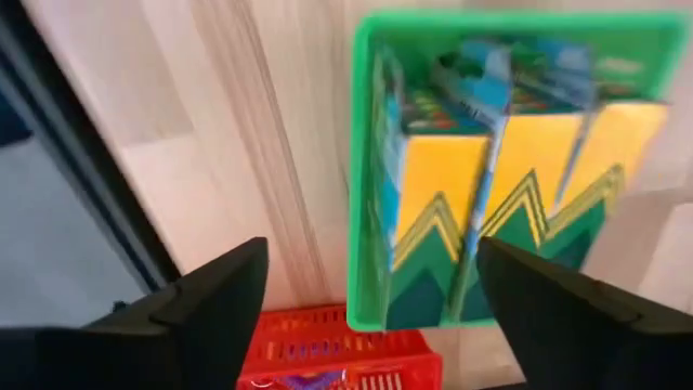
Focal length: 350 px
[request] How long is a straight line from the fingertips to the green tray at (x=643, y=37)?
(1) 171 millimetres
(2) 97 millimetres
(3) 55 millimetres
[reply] (1)
